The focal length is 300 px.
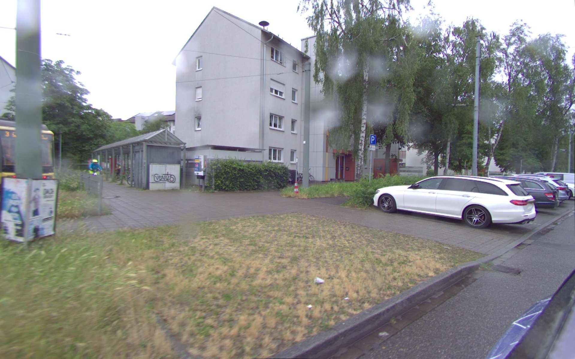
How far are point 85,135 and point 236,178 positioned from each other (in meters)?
26.1

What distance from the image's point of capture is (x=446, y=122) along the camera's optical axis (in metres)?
24.1

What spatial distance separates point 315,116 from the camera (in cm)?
2670

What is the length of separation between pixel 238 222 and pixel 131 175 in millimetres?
15068

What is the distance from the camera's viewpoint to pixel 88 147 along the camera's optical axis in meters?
32.7

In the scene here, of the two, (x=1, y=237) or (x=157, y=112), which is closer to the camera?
(x=1, y=237)

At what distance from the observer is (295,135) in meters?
26.8

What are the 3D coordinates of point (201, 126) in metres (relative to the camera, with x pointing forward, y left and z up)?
(26.72, 7.41, 4.33)

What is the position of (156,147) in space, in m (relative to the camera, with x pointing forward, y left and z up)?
(16.10, 6.91, 1.49)

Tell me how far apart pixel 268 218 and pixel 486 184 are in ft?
21.1

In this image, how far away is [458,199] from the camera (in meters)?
9.10

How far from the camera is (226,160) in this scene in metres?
15.6

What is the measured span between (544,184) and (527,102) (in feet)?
76.6

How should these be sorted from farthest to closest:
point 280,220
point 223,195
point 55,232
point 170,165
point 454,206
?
point 170,165 > point 223,195 > point 454,206 > point 280,220 > point 55,232

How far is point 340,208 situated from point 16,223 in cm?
892

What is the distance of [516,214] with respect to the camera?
26.6 ft

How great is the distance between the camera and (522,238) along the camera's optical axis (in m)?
7.47

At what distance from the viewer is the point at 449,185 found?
9.47 meters

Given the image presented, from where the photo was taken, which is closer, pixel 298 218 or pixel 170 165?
pixel 298 218

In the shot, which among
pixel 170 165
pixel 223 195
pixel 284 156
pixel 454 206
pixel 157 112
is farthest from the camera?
pixel 157 112

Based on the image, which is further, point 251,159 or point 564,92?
point 564,92

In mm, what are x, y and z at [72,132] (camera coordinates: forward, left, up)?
(33016, 23511, 4685)

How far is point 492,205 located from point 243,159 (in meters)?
11.6
